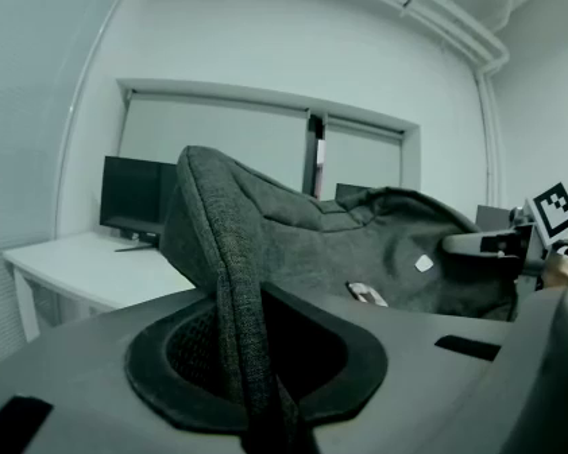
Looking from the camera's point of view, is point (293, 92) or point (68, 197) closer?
point (68, 197)

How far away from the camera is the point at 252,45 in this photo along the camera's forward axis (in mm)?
979

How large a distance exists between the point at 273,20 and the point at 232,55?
17.96 inches

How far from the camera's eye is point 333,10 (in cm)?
107.0

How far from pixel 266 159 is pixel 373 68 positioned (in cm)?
107.6

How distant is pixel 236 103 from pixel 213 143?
1.066 feet

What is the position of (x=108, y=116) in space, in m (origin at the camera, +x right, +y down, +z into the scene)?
(-1.083, -0.654, 0.847)

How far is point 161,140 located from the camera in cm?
107.2

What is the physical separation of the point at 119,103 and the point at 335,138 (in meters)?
1.557

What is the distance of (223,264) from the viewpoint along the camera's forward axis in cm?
9.7

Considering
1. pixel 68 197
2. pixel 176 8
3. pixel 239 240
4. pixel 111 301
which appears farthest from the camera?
pixel 176 8

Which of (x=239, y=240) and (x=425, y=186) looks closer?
(x=239, y=240)

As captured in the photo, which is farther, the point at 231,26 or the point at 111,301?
the point at 231,26

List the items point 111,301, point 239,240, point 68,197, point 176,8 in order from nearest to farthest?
point 239,240 → point 111,301 → point 68,197 → point 176,8

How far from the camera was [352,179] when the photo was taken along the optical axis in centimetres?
147.0

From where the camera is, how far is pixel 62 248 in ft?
1.995

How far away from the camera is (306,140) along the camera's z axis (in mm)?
1305

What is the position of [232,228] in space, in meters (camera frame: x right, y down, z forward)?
(-0.026, 0.001, 0.103)

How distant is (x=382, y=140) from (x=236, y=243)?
5.720 ft

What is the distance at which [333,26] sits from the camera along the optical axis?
1.088 meters

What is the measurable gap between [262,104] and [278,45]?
0.433 m

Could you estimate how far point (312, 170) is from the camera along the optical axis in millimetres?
1415

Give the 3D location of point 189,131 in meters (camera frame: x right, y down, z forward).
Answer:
(-0.597, -0.606, 1.108)
